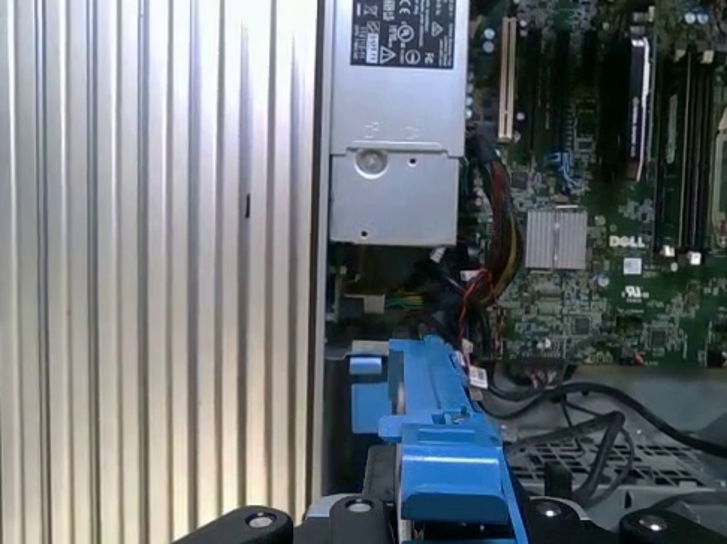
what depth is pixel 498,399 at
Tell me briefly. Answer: In camera coordinates, pixel 498,399 has a depth of 45.4 centimetres.
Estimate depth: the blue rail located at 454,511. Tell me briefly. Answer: The depth of the blue rail located at 454,511 is 10.6 centimetres.
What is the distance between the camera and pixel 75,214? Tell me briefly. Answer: Pixel 75,214 sits 48.7 centimetres from the camera.
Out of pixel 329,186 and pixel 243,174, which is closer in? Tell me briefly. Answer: Looking at pixel 329,186 and pixel 243,174, what sits nearer the lens is pixel 329,186.
